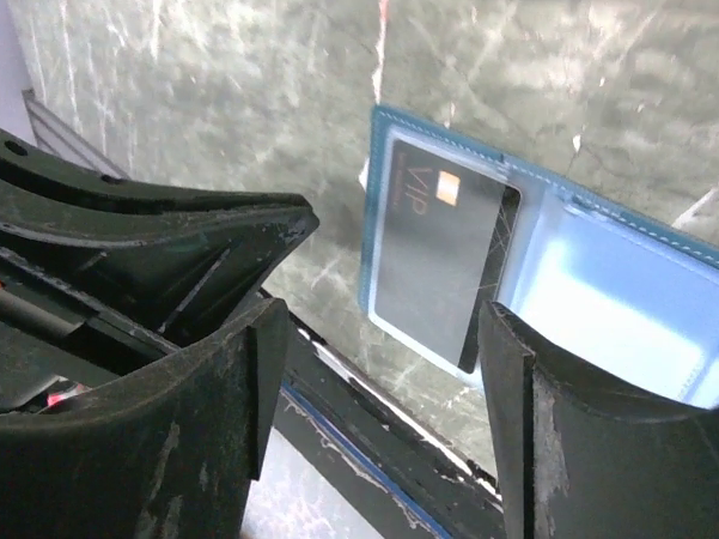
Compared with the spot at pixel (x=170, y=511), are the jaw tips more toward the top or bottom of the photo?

top

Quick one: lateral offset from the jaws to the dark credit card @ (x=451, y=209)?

23 mm to the right

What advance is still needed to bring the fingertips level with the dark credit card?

50 mm

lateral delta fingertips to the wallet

85 mm to the right

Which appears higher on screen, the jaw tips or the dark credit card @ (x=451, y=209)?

the dark credit card @ (x=451, y=209)

